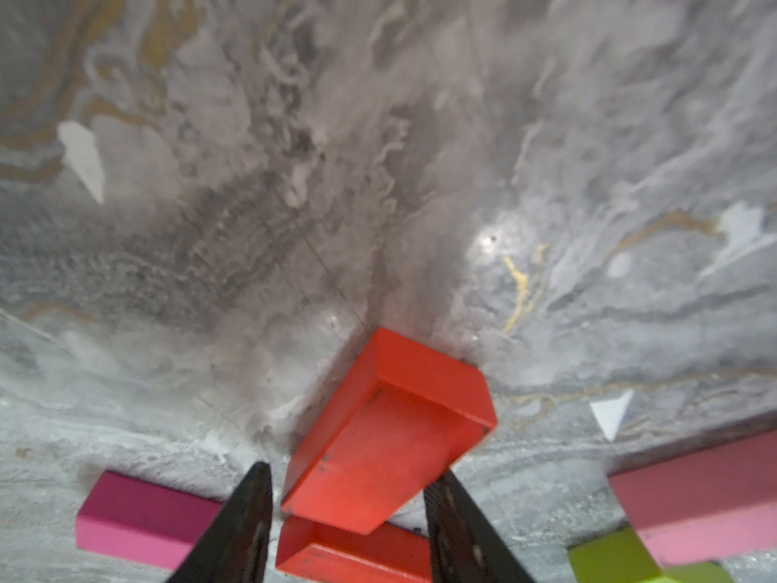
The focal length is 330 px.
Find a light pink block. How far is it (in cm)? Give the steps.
Pixel: (141, 521)
Endpoints: (135, 561), (156, 485)
Size in pixels = sqrt((156 - 135)^2 + (561 - 485)^2) = 79 px
Real size ≈ 2.7 cm
Distance = focal length * real size / size in pixels = 330 * 2.7 / 79 = 11.3 cm
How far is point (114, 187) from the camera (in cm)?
6.1
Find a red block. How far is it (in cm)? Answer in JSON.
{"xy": [407, 412], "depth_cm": 7.0}
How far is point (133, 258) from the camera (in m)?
0.069
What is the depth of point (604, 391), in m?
0.083
